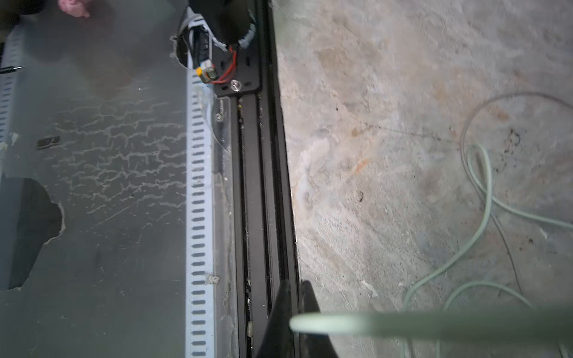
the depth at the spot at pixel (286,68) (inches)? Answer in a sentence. The camera sees the spot at pixel (286,68) at a depth of 12.0in.
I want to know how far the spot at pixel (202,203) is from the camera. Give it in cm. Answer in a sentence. The spot at pixel (202,203) sits 28.3cm from the camera.
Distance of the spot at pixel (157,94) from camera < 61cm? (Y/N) Y.
